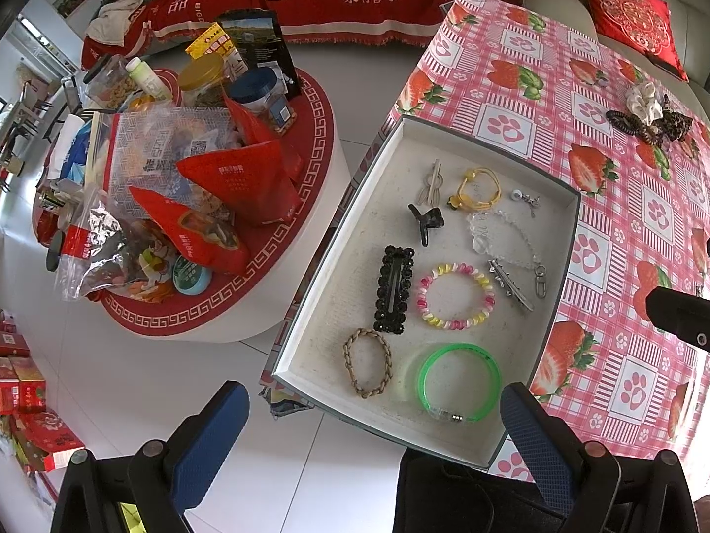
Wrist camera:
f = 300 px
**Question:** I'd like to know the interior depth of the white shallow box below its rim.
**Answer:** 2.3 centimeters

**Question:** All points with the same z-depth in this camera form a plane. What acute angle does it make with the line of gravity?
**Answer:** 73°

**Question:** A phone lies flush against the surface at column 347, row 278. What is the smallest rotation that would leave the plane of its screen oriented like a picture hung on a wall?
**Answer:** 89°

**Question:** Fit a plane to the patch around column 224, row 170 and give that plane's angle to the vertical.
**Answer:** 19°

